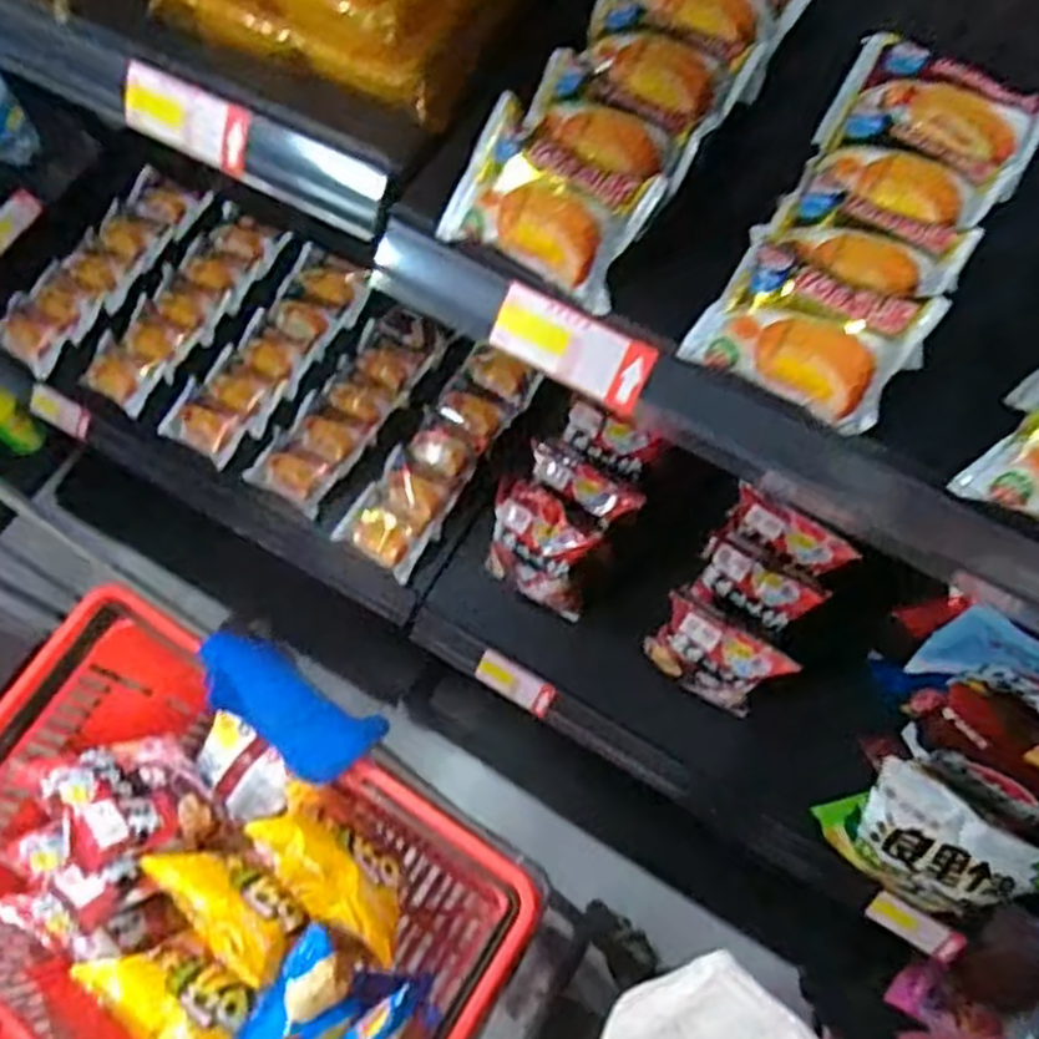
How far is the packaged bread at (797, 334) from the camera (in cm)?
45.3
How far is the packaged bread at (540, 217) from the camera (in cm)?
47.7
